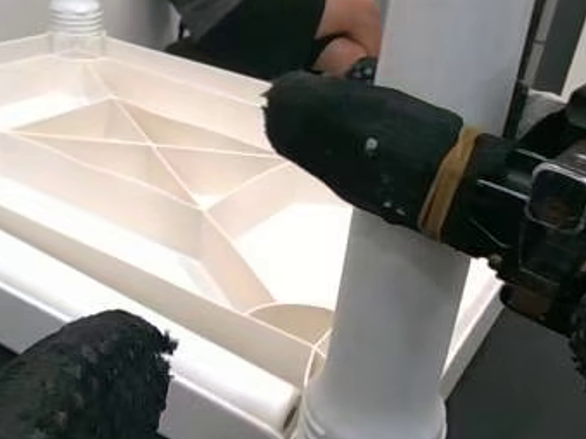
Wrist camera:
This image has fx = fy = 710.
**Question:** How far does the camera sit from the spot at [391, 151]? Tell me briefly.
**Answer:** Estimated at 15.7 cm.

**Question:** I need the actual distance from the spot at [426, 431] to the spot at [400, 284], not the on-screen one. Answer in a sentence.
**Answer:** It's about 5.9 cm.

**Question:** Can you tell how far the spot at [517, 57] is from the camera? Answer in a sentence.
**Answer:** The camera is 16.2 cm from the spot at [517, 57].

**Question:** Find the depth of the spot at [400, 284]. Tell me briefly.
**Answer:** Somewhere near 18.0 cm.

